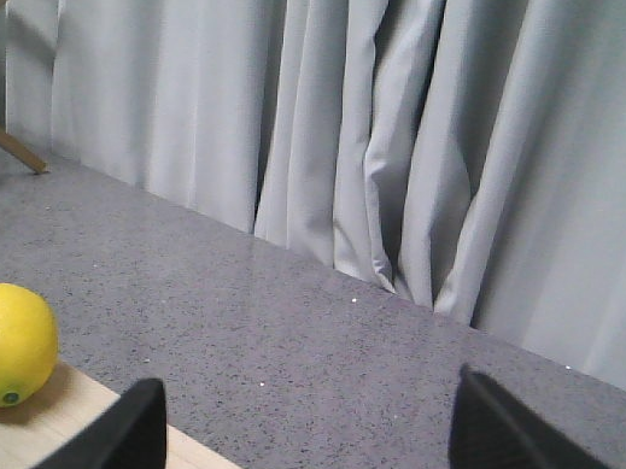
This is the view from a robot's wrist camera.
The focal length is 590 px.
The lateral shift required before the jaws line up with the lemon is nineteen centimetres left.
